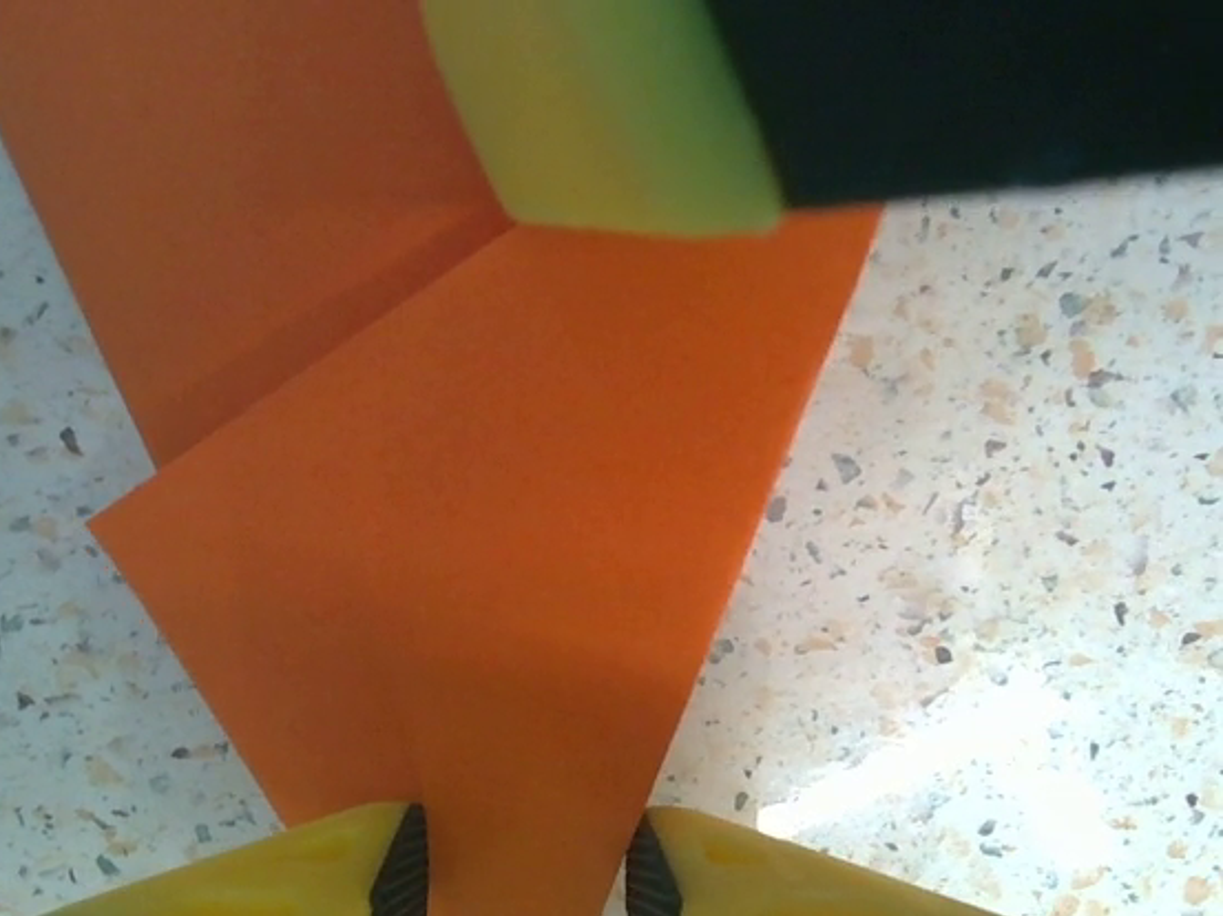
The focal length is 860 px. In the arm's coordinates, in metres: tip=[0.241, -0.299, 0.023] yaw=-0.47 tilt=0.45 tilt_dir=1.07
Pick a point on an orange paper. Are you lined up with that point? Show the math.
Orange paper: pixel (438, 580)
Going straight down, the gripper lands at: (526, 839)
Gap right in the image ≈ -0.009 m
Gap up in the image ≈ 0.029 m
Image right, in the arm's axes = (cos(yaw), sin(yaw)) = (cos(-0.47), sin(-0.47)) = (0.892, -0.453)
Image up, in the arm's axes = (-sin(yaw), cos(yaw)) = (0.453, 0.892)
Move = gap right · image right + gap up · image up = -0.009 · (0.892, -0.453) + 0.029 · (0.453, 0.892) = (0.005, 0.030) m
Goal = tip + move = (0.241, -0.299) + (0.005, 0.030) = (0.246, -0.269) m
Length of the move = √(0.005² + 0.030²) = 0.030 m
Lined up (within 0.02 m)? 0.030 ≥ 0.02, so no
